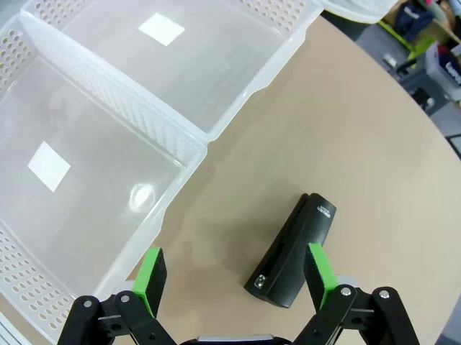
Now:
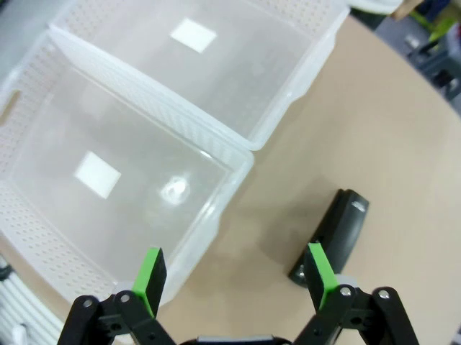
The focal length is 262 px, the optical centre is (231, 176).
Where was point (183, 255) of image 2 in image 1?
[126, 255]
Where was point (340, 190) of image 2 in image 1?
[304, 195]
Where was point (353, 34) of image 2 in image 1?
[327, 37]
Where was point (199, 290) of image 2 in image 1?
hidden
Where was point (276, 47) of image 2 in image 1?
[245, 45]
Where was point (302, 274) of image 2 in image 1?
[262, 284]
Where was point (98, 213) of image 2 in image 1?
[47, 207]
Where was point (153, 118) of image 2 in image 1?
[110, 110]
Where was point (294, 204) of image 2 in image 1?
[254, 208]
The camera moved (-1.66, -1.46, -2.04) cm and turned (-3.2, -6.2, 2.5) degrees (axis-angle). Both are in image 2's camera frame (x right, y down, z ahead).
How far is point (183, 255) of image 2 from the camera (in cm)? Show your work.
Same point in image 1: (126, 255)
Lens distortion: too large to triangulate
Depth ≈ 21.4 cm
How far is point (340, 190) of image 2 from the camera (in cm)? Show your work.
Same point in image 1: (304, 195)
Lens distortion: too large to triangulate
Depth ≈ 28.6 cm
